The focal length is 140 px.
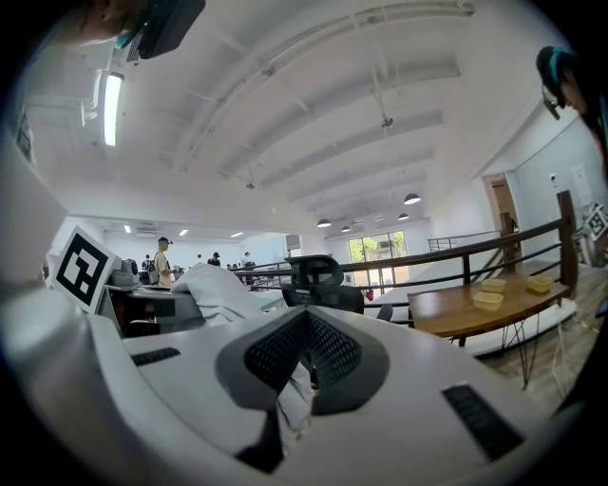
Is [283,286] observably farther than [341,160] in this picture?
No

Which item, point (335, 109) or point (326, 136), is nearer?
point (335, 109)

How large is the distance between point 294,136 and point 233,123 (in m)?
1.357

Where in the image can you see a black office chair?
(318, 276)

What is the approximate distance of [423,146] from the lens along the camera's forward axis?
9.668 ft

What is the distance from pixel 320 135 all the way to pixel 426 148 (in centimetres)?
314.3

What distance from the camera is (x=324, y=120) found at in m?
2.474

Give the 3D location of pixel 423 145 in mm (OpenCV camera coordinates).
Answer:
(3318, -2647, 2909)

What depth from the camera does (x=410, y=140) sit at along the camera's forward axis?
285.0 cm

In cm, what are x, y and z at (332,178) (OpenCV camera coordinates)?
(94.5, -205.4, 456.6)

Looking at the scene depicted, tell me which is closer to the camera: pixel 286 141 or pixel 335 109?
pixel 335 109

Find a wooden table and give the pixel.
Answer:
[475,305]

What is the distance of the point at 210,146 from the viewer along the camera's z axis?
2494mm

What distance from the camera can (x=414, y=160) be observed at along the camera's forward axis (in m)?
3.486

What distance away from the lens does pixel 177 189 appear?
289.9 cm

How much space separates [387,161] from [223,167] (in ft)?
15.697

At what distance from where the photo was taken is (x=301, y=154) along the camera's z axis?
3510 millimetres

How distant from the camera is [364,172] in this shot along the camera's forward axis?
4183 millimetres

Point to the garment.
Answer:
(209, 290)

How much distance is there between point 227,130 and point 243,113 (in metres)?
0.520
